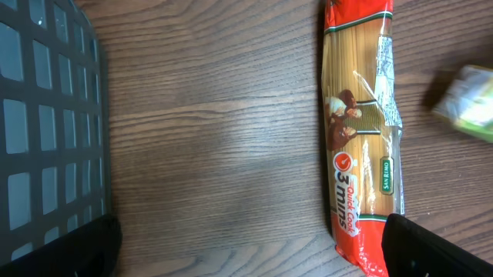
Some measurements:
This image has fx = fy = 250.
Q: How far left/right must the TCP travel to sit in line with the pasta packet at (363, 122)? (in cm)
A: 10.4 right
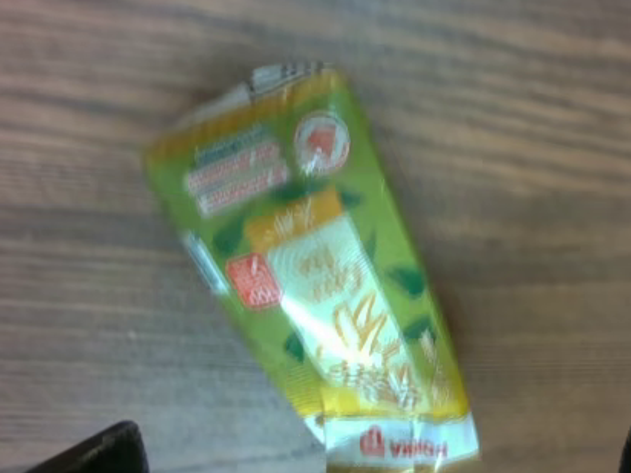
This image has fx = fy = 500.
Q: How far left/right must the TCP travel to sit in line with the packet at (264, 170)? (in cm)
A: 3.0 left
